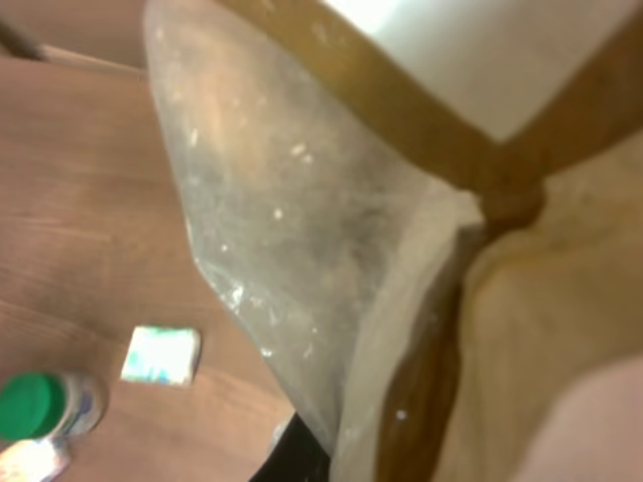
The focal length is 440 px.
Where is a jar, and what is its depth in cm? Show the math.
Location: (50, 403)
Edges: (48, 372), (48, 437)
Size in the image = 437 - 372 = 65 px
Physical size ≈ 6.3 cm
Depth = focal length × physical size / size in the image = 440 × 6.3 / 65 = 42.6 cm
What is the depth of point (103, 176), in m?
0.62
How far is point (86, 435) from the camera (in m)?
0.49
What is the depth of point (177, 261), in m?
0.55
